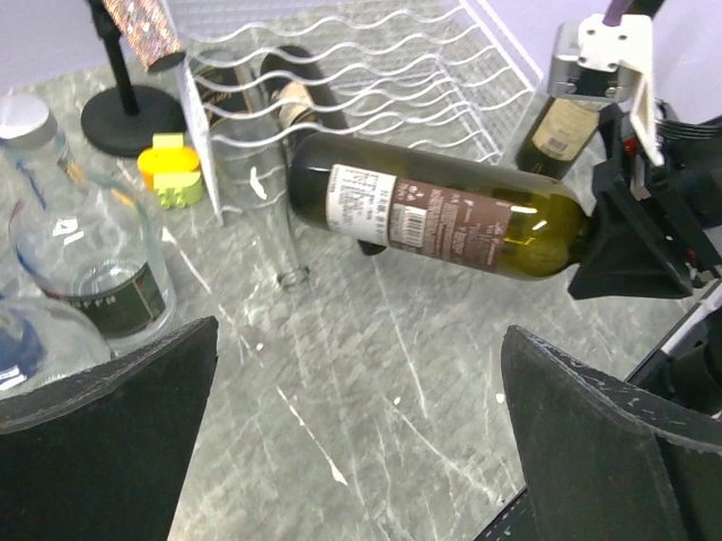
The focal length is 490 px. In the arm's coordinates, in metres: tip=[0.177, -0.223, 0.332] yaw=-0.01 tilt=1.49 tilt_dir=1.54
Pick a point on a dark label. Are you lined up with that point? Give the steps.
Dark label: at (448, 222)
Spot straight below the gripper: (293, 502)
Error right in the picture ≈ 0.073 m
Error up in the picture ≈ 0.140 m
Picture right, in the arm's axes = (cos(yaw), sin(yaw)) = (cos(-0.01), sin(-0.01)) = (1.000, -0.010)
Picture up, in the arm's axes = (-sin(yaw), cos(yaw)) = (0.010, 1.000)
Move = error right × picture right + error up × picture up = 0.073 × (1.000, -0.010) + 0.140 × (0.010, 1.000) = (0.074, 0.139) m
New position = tip + move = (0.177, -0.223) + (0.074, 0.139) = (0.251, -0.084) m
Distance to move = √(0.074² + 0.139²) = 0.157 m
Lined up (within 0.02 m)? 0.157 ≥ 0.02, so no
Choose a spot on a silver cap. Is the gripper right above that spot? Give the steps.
Silver cap: at (19, 123)
Spot straight below the gripper: (293, 502)
Error right in the picture ≈ -0.179 m
Error up in the picture ≈ 0.144 m
Picture right, in the arm's axes = (cos(yaw), sin(yaw)) = (cos(-0.01), sin(-0.01)) = (1.000, -0.010)
Picture up, in the arm's axes = (-sin(yaw), cos(yaw)) = (0.010, 1.000)
Move = error right × picture right + error up × picture up = -0.179 × (1.000, -0.010) + 0.144 × (0.010, 1.000) = (-0.178, 0.146) m
New position = tip + move = (0.177, -0.223) + (-0.178, 0.146) = (-0.001, -0.077) m
Distance to move = √((-0.178)² + 0.146²) = 0.230 m
Lined up (within 0.02 m)? 0.230 ≥ 0.02, so no
